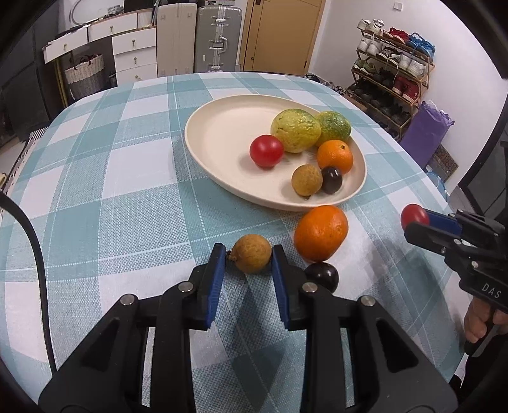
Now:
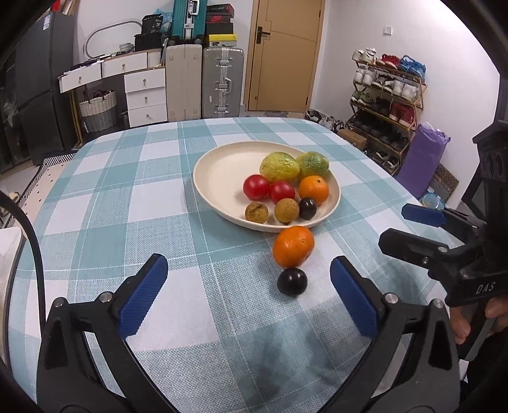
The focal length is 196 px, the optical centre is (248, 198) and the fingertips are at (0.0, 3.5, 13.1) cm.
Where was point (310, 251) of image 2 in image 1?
[343, 240]
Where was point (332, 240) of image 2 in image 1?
[357, 221]
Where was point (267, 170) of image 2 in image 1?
[282, 130]
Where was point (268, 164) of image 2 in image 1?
[283, 123]
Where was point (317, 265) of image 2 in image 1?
[343, 253]
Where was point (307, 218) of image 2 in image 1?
[330, 192]
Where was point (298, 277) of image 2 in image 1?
[329, 276]
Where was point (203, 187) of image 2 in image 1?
[197, 149]
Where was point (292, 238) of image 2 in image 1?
[324, 224]
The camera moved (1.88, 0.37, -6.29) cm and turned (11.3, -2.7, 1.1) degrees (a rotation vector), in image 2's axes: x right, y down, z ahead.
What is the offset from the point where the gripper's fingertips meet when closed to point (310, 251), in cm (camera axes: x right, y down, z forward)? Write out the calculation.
In image 1: (343, 240)
Lens distortion: too large to triangulate
Estimated depth ≈ 19.1 cm
Right of the camera ≈ 6.4 cm
Down from the camera ≈ 5.5 cm
From the fingertips = (right, down, depth) − fingertips = (6.4, 5.5, 19.1) − (0.0, 3.5, 13.1) = (6.4, 2.0, 6.0) cm
Between the fingers? no
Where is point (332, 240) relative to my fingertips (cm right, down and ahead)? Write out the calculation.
In image 1: (357, 221)
Lens distortion: too large to triangulate
Estimated depth ≈ 24.6 cm
Right of the camera ≈ 11.4 cm
Down from the camera ≈ 5.7 cm
From the fingertips = (right, down, depth) − fingertips = (11.4, 5.7, 24.6) − (0.0, 3.5, 13.1) = (11.4, 2.2, 11.5) cm
Between the fingers? no
